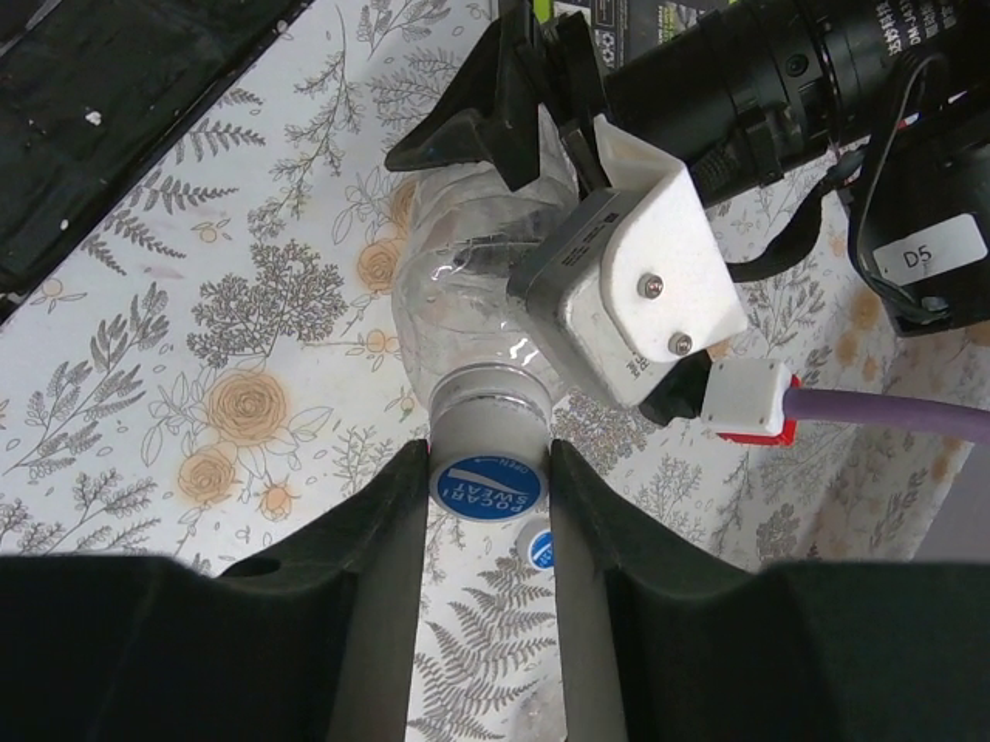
In a horizontally flipped copy of this image, which side of the bottle at [489, 390] would the label at [947, 246] be on, left or right?
left
To nudge the label at [947, 246] with the gripper, which way should the gripper head, left or right, from the camera's view?
right
